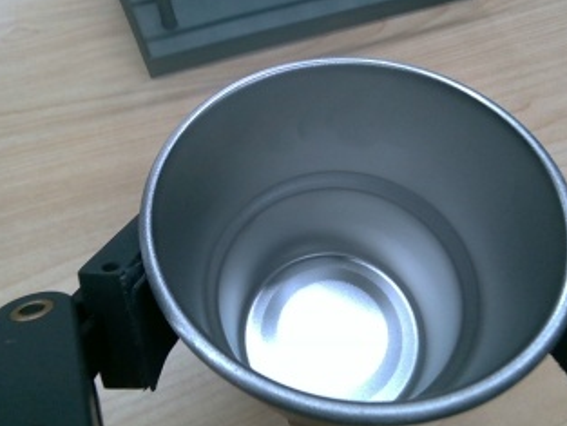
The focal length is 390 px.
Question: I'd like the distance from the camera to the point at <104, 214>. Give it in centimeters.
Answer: About 18.9 cm.

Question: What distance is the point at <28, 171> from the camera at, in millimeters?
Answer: About 200 mm.

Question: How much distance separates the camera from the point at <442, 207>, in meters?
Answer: About 0.091 m.

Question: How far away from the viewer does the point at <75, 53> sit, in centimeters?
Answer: About 23.7 cm.

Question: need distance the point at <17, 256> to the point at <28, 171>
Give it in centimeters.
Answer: About 4.6 cm.

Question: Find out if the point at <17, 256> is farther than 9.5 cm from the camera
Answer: Yes.

